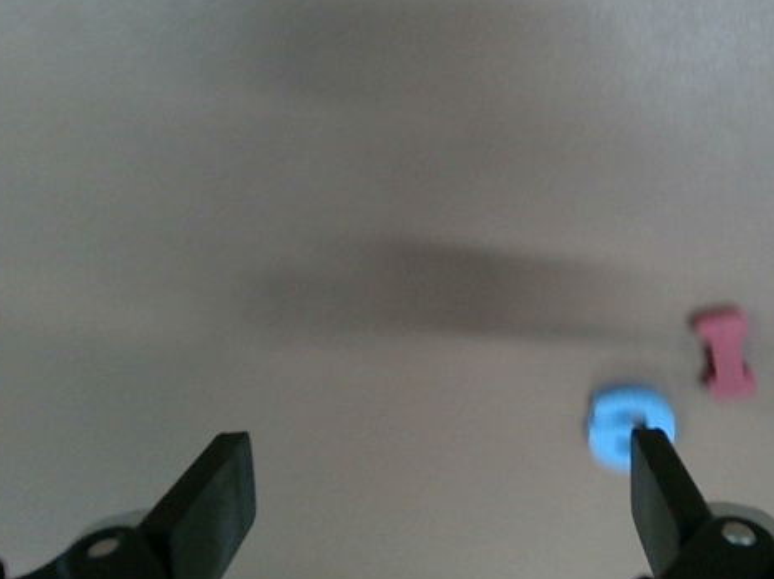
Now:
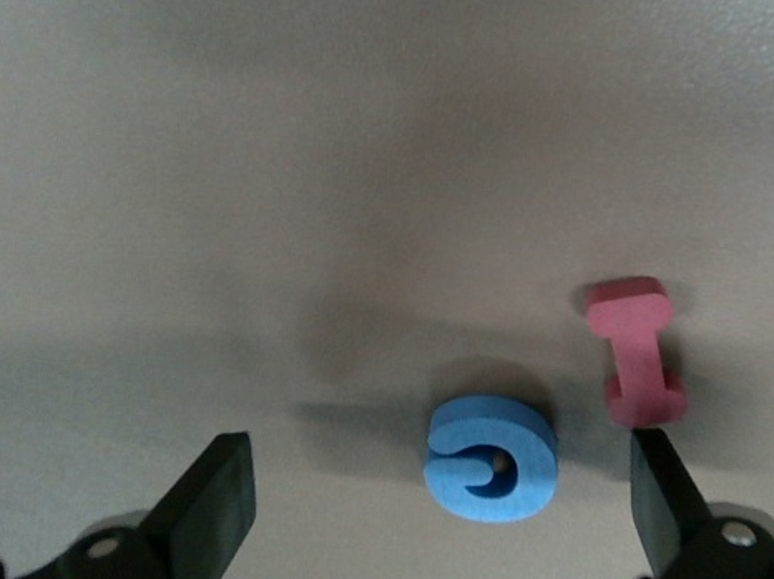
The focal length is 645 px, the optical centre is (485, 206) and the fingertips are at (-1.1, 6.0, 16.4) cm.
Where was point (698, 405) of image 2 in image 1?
[763, 387]
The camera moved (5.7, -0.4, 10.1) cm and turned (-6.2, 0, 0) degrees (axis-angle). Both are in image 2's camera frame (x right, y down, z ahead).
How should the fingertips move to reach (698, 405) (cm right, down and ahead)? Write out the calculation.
Match in image 1: (763, 387)
Lens distortion: small
Without the rotation = (763, 387) rotated by (6.2, 0, 0) degrees = (756, 314)
Parallax in y = 314 - 405 = -91 px
Pixels from centre = 314 - 206 = 108 px
Depth = (focal length * move down - pixels from centre * move ahead) / parallax = (645 * (-0.4) - 108 * 10.1) / (-91) = (-258 - 1090.8) / (-91) = -1348.8 / (-91) = 14.8 cm
Right of the camera = (x - centre x) * depth / focal length = (698 - 485) * 14.8 / 645 = 4.9 cm
Down from the camera = (y - centre y) * depth / focal length = (405 - 206) * 14.8 / 645 = 4.6 cm
Offset = (right, down, depth) - fingertips = (4.9, 4.6, 14.8) - (-1.1, 6.0, 16.4) = (6.0, -1.4, -1.6) cm
Between the fingers? no
